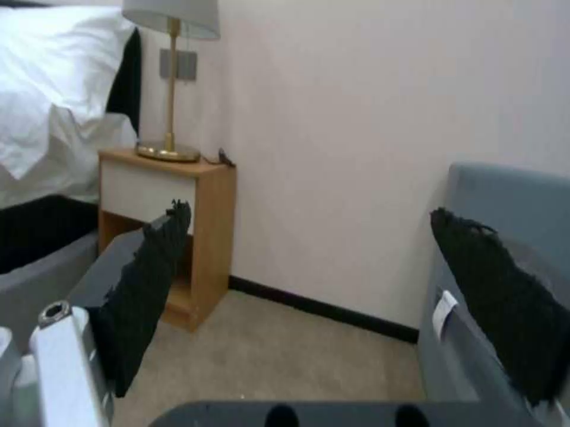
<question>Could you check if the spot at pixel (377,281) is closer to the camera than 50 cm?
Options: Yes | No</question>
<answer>No</answer>
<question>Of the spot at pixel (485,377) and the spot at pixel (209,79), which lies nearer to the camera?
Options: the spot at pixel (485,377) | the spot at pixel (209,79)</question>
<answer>the spot at pixel (485,377)</answer>
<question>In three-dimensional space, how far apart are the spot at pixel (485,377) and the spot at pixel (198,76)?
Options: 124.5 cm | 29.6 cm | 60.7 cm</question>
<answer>124.5 cm</answer>
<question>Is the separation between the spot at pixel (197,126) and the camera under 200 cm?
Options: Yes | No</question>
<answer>Yes</answer>
